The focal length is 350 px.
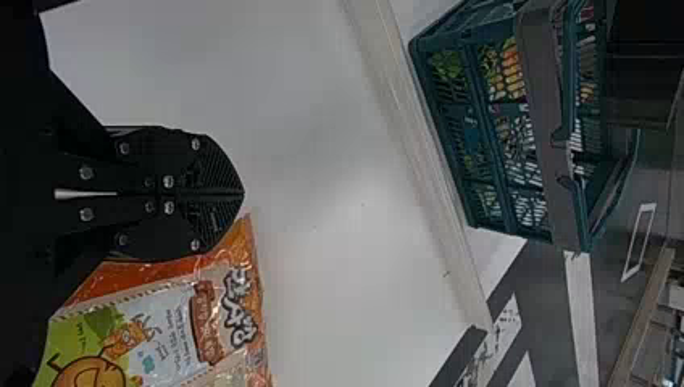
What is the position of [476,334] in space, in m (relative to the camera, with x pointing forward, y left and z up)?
(2.248, -0.833, -0.921)

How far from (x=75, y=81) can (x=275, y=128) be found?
141 mm

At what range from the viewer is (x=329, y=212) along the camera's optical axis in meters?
0.36

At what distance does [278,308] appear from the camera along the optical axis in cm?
34.1

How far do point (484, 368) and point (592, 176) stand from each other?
233.0 centimetres

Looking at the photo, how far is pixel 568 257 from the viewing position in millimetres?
3161

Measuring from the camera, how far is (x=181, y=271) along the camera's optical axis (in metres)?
0.23

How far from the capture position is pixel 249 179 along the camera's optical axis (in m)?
0.30

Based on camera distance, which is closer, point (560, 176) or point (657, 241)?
point (560, 176)

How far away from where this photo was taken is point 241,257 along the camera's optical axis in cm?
25.4

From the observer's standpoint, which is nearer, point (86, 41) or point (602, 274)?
point (86, 41)

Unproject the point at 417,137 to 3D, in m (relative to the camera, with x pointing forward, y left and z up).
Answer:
(0.398, -0.079, 0.062)

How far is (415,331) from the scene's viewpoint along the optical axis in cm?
49.3

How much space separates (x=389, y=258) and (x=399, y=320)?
9.5 centimetres

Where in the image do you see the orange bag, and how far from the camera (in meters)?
(173,328), 0.225 meters

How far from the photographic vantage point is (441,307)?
527 millimetres

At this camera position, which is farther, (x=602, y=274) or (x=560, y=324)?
(x=602, y=274)

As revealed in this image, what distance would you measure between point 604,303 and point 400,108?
5.19m
